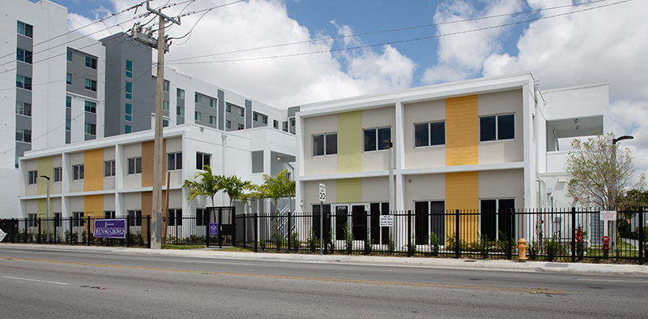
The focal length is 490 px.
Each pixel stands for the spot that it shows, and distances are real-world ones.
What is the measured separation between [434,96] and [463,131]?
2133 millimetres

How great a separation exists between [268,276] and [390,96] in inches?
587

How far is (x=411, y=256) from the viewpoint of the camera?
18859mm

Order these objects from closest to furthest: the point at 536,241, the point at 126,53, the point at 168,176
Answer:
the point at 536,241 → the point at 168,176 → the point at 126,53

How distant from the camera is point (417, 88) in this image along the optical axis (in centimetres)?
2448

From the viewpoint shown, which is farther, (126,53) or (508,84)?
(126,53)

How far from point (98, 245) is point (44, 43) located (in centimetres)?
3312

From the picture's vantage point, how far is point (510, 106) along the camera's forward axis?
22.1 m

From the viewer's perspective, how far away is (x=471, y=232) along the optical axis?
20.9 metres

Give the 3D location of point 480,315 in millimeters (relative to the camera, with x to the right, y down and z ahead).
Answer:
(2404, 2386, 7484)

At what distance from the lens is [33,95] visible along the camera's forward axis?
51.4 m

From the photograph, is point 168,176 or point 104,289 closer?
point 104,289

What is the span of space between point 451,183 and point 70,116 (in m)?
47.9

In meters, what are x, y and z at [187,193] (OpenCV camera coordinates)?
(-8.56, 2.13, 30.61)

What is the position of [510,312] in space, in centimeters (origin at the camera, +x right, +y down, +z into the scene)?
(293, 240, 765)

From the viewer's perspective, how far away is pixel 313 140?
27.5 m

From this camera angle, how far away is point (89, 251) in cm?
2589

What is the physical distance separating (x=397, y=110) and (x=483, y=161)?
4.77 m

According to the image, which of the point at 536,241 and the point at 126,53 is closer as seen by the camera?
the point at 536,241

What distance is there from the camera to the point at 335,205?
26281 millimetres

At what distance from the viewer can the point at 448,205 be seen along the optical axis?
75.5 feet

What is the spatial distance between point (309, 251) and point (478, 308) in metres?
14.0

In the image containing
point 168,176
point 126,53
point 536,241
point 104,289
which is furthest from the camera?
point 126,53
